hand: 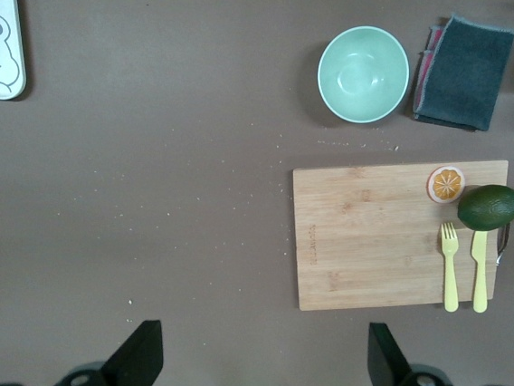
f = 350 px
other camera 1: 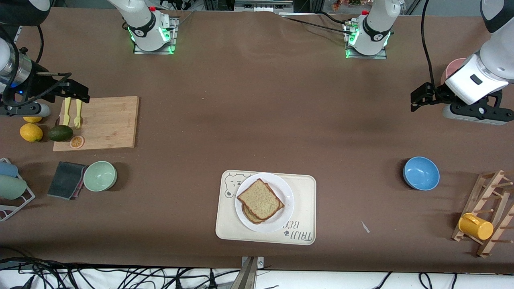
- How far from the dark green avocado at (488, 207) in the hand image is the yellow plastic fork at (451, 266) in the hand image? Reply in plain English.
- It's about 13 centimeters.
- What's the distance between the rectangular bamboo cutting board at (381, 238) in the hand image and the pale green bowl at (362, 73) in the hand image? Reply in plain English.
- It's about 25 centimeters.
